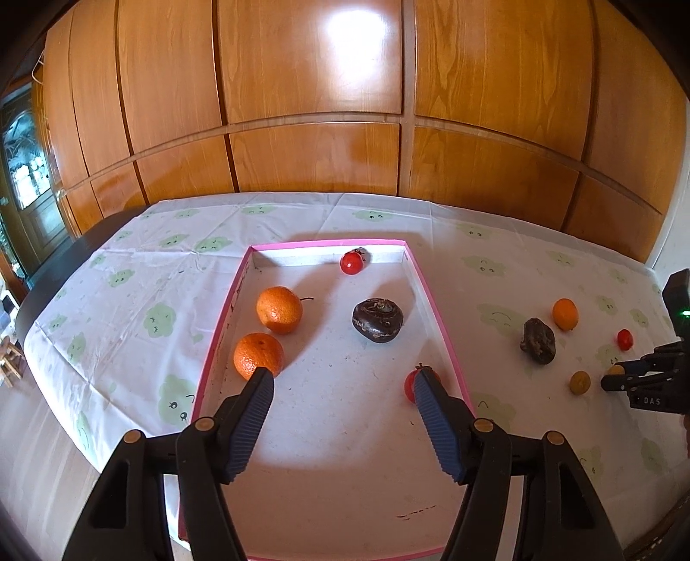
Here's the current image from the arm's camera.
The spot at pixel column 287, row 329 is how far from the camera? I'd say 22.4 cm.
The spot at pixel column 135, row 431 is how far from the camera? I'd say 6.1 cm.
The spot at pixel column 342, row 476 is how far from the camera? I'd say 14.8 cm.
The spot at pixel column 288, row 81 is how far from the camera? I'd say 36.5 cm.
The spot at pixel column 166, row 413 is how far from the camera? I'd say 17.5 cm.
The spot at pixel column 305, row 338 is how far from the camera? I'd say 23.3 cm.
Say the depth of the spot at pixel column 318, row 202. About 45.4 cm.
